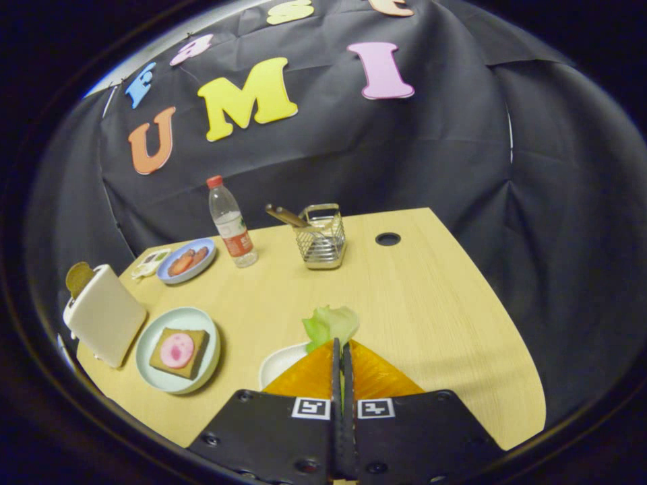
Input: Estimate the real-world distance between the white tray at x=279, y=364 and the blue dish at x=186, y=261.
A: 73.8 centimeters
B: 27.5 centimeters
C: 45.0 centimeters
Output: C
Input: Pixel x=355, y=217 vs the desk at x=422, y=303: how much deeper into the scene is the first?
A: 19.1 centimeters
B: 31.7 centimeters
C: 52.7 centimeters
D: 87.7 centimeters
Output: B
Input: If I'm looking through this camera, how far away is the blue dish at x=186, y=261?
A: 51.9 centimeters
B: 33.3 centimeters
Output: A
